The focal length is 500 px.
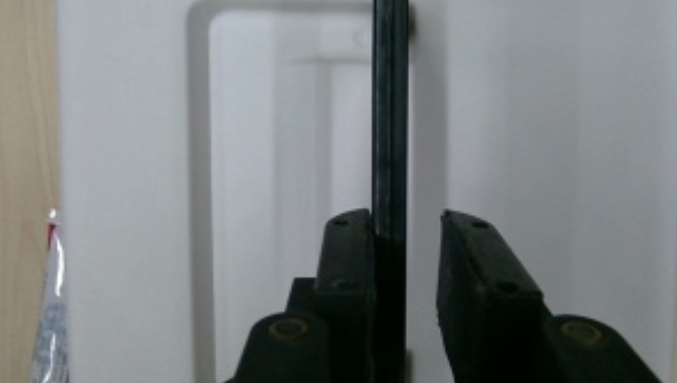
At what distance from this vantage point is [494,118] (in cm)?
14.2

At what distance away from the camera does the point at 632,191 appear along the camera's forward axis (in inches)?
5.65

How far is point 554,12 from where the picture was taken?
0.462ft

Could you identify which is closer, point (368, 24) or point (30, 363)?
point (368, 24)

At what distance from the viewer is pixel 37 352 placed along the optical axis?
9.95 inches

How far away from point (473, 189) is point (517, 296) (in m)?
0.067

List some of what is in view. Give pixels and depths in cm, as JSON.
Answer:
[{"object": "handle", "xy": [391, 76], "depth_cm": 8.9}, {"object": "tube", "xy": [47, 326], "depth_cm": 25.6}]

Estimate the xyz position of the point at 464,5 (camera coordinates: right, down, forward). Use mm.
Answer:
(35, -52, 140)

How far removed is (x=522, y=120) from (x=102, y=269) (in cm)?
12.3

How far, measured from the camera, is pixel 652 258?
0.475 ft

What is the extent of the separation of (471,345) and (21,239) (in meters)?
0.268

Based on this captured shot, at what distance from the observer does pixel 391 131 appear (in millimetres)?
89

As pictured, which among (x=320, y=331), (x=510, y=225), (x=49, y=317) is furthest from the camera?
(x=49, y=317)

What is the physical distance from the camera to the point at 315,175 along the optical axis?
5.27 inches

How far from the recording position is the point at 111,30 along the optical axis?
0.435 feet

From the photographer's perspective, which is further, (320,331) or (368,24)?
(368,24)

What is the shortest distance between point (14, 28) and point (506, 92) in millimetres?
251

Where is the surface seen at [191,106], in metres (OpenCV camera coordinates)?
(-0.039, -0.023, 0.136)
